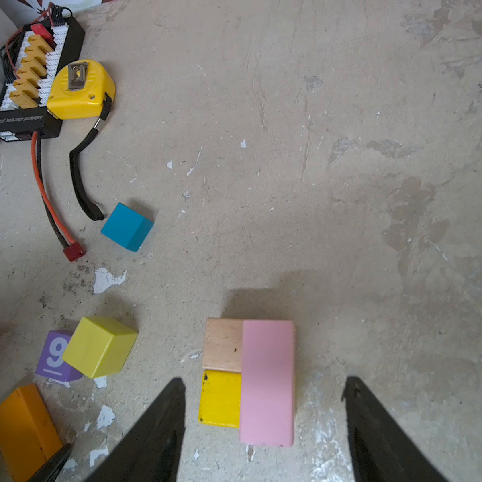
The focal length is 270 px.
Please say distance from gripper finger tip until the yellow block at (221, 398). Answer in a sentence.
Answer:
I'd put it at 8.6 centimetres.
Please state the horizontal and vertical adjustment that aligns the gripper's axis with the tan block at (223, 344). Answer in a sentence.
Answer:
The sideways and vertical offset from the gripper's axis to the tan block at (223, 344) is 2.4 centimetres to the left and 4.7 centimetres down.
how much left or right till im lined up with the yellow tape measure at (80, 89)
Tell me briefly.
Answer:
Roughly 17.6 centimetres to the left.
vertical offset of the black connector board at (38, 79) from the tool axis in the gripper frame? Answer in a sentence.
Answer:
The gripper should go 10.1 centimetres up.
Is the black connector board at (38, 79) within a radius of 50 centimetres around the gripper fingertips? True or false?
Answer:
true
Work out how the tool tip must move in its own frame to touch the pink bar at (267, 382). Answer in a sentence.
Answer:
The hand-frame displacement from the fingertips to the pink bar at (267, 382) is 0.4 centimetres to the right, 4.7 centimetres down and 4.0 centimetres forward.
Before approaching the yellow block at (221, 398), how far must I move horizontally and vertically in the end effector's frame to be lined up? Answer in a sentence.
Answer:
The gripper should go 2.4 centimetres to the left and 6.9 centimetres down.
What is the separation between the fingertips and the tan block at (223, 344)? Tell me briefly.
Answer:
My estimate: 8.5 centimetres.
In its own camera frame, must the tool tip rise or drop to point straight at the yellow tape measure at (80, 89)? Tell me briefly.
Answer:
In the picture, up.
